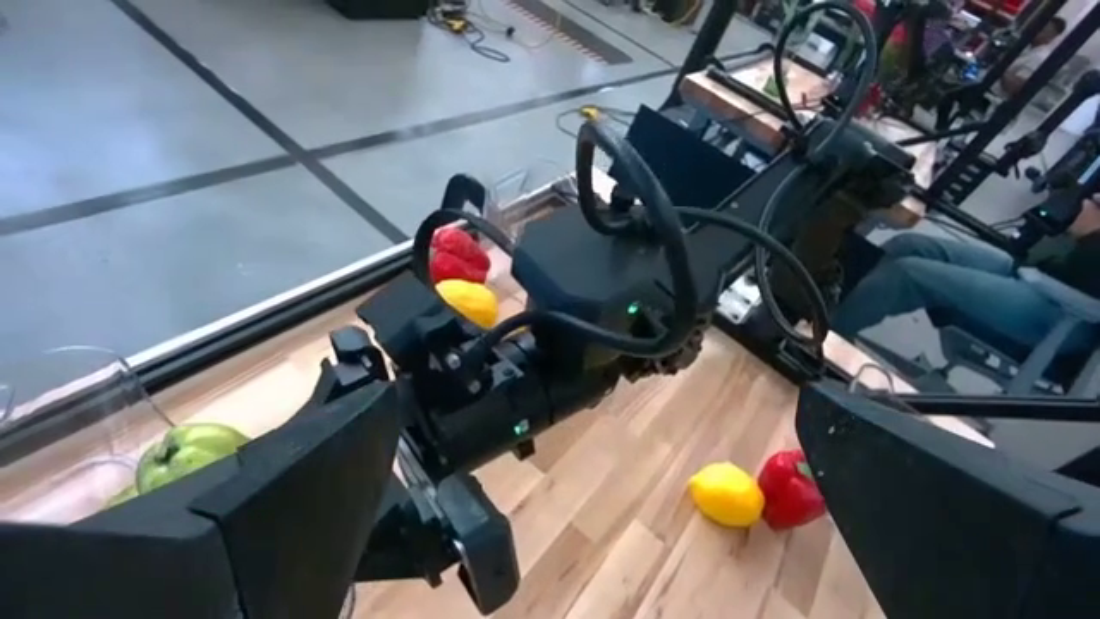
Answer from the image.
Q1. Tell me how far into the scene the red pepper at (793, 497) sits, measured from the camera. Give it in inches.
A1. 21.0 inches

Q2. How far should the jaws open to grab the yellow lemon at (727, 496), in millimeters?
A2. 68 millimeters

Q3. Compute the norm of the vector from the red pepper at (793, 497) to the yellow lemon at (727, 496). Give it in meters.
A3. 0.064 meters

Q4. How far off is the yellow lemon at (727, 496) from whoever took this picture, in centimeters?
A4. 53.4 centimeters

